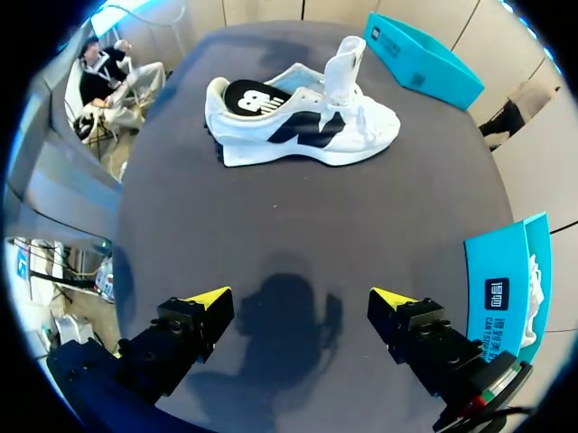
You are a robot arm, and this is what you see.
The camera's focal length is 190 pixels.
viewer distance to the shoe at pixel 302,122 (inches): 8.0
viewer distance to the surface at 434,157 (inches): 11.8
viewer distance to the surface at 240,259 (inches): 9.0
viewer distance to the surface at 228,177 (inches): 10.1
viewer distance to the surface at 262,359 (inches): 7.8
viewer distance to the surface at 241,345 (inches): 7.9
